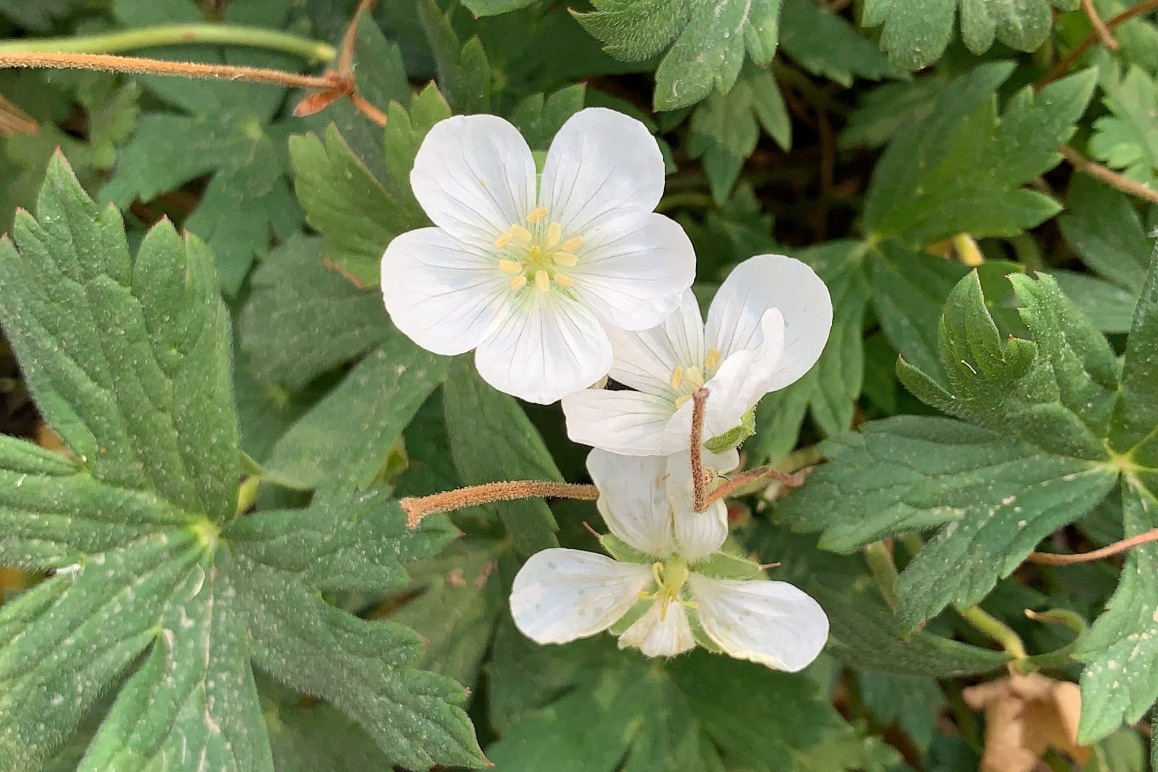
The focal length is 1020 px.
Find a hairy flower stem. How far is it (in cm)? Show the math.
Location: (493, 494)
Edges: (403, 506), (593, 485)
Apparent size = √((593 - 403)² + (506 - 485)²) = 191 px
Physical size ≈ 1.8 cm
Distance = focal length × physical size / apparent size = 1020 × 1.8 / 191 = 9.6 cm
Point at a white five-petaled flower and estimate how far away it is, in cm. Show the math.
Location: (664, 579)
Edges: (532, 556), (826, 630)
Apparent size = √((826 - 532)² + (630 - 556)²) = 303 px
Physical size ≈ 2.9 cm
Distance = focal length × physical size / apparent size = 1020 × 2.9 / 303 = 9.8 cm
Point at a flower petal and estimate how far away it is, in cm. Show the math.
Location: (573, 594)
Edges: (511, 607), (651, 578)
Apparent size = √((651 - 511)² + (607 - 578)²) = 143 px
Physical size ≈ 1.4 cm
Distance = focal length × physical size / apparent size = 1020 × 1.4 / 143 = 10.0 cm
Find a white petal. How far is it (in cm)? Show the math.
Location: (761, 620)
Edges: (691, 594), (824, 643)
Apparent size = √((824 - 691)² + (643 - 594)²) = 142 px
Physical size ≈ 1.3 cm
Distance = focal length × physical size / apparent size = 1020 × 1.3 / 142 = 9.3 cm
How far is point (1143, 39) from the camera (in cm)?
13.5
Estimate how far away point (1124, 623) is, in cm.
10.4
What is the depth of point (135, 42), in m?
0.13
